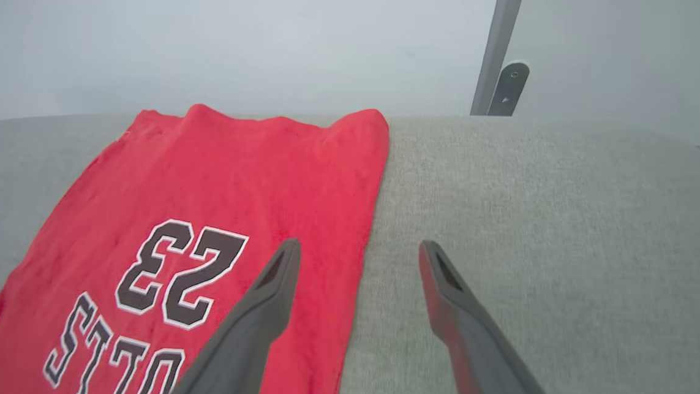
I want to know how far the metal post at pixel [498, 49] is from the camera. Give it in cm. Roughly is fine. Depth: 41 cm.
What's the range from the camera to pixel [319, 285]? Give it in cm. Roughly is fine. 23 cm.
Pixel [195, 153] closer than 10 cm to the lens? no
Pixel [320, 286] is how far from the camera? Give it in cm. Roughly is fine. The camera is 23 cm from pixel [320, 286].
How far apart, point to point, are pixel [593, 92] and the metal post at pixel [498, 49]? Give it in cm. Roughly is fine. It's about 24 cm.
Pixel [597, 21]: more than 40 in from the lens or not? no
